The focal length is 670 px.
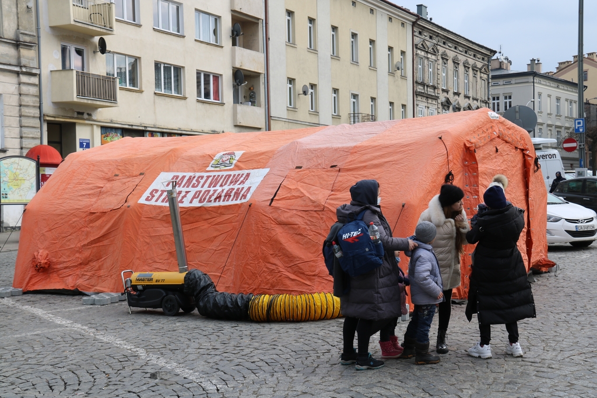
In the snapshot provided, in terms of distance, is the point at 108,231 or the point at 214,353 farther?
the point at 108,231

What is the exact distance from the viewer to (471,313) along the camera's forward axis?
21.0 ft

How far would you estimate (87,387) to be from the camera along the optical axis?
578cm

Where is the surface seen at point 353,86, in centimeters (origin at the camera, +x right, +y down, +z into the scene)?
(319, -654, 3856)

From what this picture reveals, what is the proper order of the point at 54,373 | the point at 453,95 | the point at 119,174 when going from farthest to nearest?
the point at 453,95 > the point at 119,174 > the point at 54,373

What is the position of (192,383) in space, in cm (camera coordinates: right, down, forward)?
(-93, 160, 580)

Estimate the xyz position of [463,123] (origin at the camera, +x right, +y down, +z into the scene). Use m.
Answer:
(2.37, -1.09, 9.59)

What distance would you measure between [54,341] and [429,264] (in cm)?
433

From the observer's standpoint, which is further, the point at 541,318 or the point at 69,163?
the point at 69,163

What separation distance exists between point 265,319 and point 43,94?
1746cm

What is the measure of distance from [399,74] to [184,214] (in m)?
35.0

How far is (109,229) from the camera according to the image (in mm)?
10992

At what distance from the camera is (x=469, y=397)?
523 cm

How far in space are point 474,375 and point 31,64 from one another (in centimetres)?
2063

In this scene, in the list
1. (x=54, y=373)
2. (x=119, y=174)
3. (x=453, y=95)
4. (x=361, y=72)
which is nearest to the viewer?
(x=54, y=373)

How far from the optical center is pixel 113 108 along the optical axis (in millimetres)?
24922

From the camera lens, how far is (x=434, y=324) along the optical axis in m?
7.85

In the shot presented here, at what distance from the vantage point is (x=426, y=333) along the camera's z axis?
6.12m

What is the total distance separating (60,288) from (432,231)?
24.0 feet

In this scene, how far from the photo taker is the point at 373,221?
6008mm

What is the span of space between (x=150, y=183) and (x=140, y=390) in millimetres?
6028

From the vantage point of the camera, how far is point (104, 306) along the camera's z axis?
981cm

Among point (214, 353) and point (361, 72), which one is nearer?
point (214, 353)
